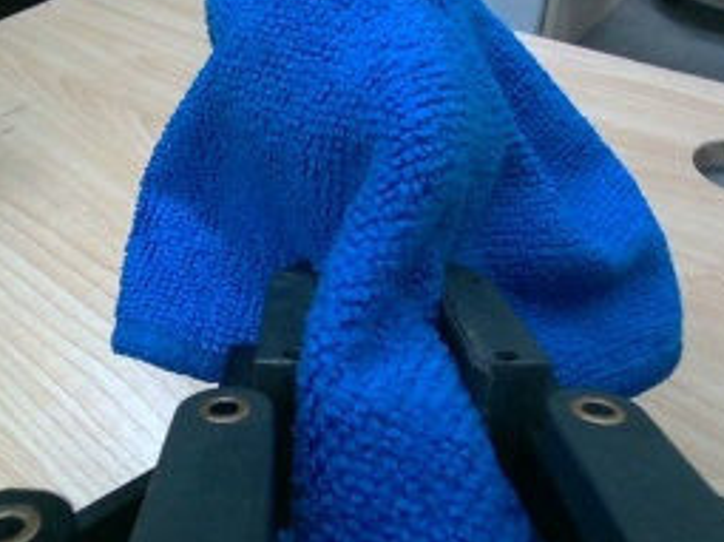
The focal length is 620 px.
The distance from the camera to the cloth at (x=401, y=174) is 9 cm.
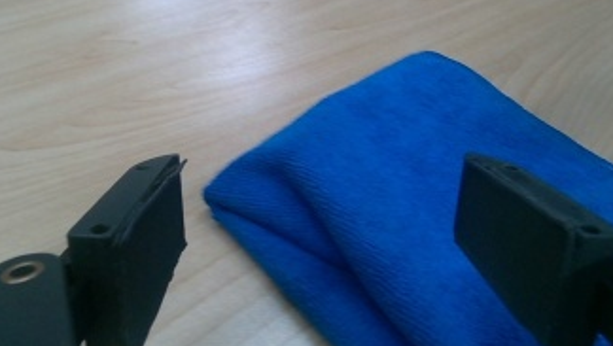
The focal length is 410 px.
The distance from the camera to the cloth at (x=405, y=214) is 15 cm.
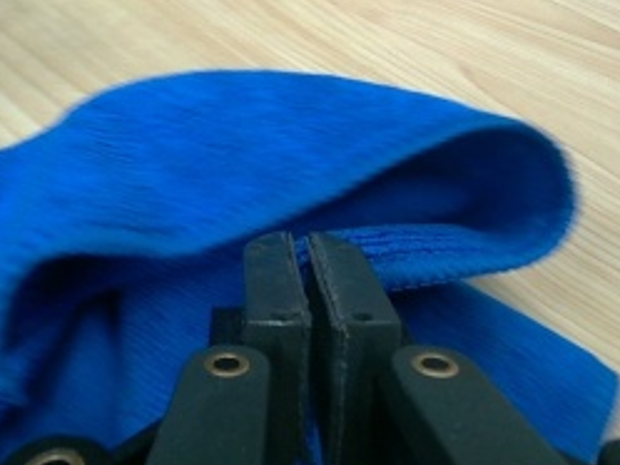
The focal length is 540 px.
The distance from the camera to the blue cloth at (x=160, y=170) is 14 cm.
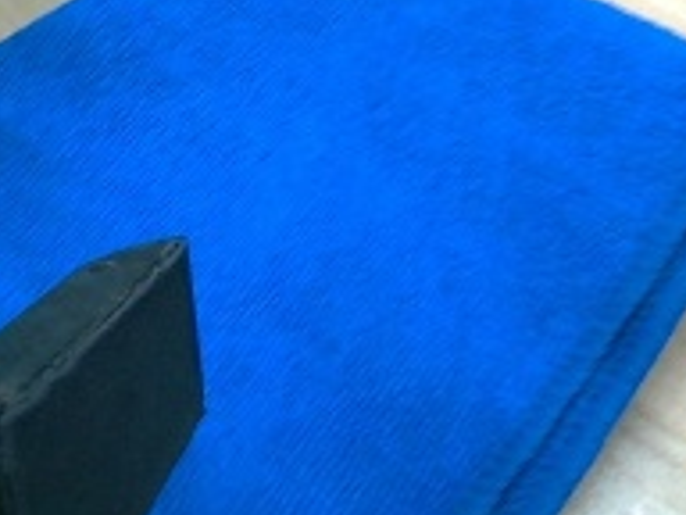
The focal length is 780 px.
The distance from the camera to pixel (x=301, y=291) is 15 cm.
